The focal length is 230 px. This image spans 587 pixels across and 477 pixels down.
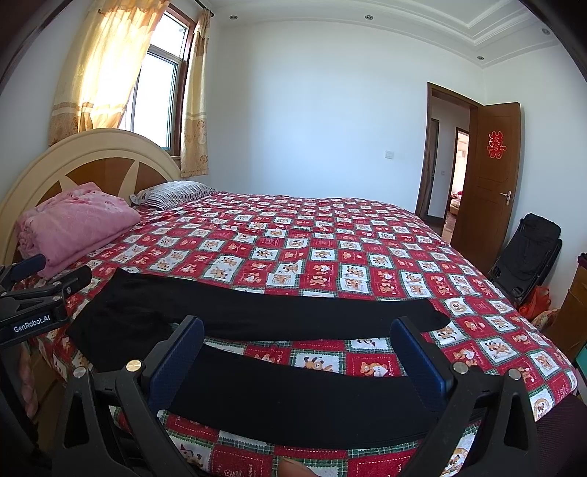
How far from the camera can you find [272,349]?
1.207 feet

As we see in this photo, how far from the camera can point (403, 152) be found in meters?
2.165

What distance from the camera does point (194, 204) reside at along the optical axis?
127.7 cm

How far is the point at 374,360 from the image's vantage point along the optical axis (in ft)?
1.130

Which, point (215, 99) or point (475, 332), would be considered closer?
point (475, 332)

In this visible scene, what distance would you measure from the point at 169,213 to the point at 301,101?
1.885 m

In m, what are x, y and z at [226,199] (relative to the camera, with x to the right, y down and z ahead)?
(-0.477, -0.360, 1.464)

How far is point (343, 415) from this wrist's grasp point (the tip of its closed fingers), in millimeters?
232

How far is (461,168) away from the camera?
3.457 meters

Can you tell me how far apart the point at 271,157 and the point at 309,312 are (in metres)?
2.239

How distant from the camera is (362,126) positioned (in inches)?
82.98

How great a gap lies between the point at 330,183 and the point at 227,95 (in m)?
1.598

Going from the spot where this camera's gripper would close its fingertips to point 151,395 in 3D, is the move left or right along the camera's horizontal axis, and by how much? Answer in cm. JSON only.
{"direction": "left", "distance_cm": 5.3}

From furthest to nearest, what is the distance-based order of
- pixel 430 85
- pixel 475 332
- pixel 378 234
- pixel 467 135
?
pixel 467 135 > pixel 430 85 > pixel 378 234 > pixel 475 332

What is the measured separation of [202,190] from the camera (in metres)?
1.511

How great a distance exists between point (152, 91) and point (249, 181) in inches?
59.21

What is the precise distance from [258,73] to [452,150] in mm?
3789

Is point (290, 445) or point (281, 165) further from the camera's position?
point (281, 165)

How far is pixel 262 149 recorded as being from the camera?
2.309 metres

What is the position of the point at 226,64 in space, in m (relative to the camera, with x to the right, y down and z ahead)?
(-0.813, -2.196, 1.845)

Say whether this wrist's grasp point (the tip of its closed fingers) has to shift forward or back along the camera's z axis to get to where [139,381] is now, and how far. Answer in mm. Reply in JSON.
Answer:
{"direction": "back", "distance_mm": 71}

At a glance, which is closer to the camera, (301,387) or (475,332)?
(301,387)

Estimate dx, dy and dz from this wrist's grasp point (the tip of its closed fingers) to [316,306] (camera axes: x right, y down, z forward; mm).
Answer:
(45, 83, 352)

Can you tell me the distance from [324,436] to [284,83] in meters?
2.727

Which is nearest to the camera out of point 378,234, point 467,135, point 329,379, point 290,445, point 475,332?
point 290,445

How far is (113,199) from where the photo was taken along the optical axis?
2.562 feet

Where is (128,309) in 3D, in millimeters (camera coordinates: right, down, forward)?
(-357, 123, 372)
